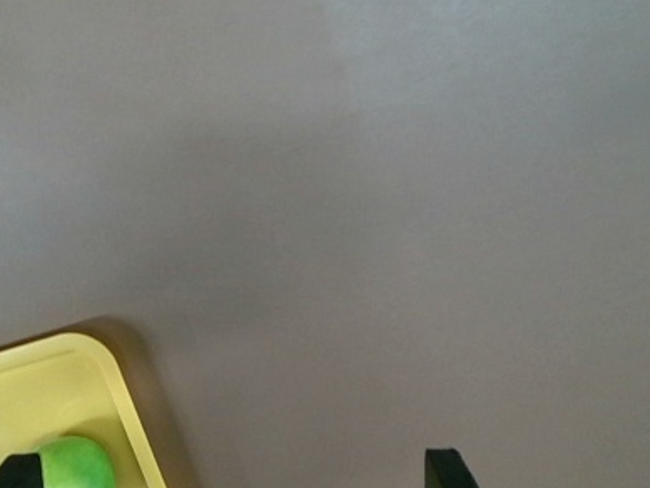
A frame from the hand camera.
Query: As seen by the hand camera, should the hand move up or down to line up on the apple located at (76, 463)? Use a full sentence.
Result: Going by the hand-eye camera, the hand must shift toward the apple located at (76, 463) down.
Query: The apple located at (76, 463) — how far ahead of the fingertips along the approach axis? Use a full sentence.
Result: The axial distance from the jaws to the apple located at (76, 463) is 32.4 cm.
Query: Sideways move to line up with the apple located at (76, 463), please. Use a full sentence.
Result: I need to move sideways to line up with the apple located at (76, 463), and the move is 14.4 cm left.
